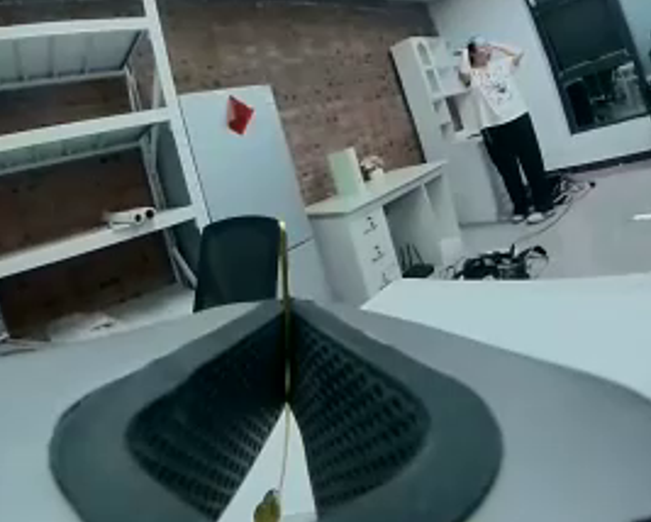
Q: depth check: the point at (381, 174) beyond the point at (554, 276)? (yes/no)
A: yes
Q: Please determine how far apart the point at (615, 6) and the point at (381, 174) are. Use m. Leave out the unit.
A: 3.20
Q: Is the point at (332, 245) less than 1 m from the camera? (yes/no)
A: no
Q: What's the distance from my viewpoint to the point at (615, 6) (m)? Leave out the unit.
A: 2.72
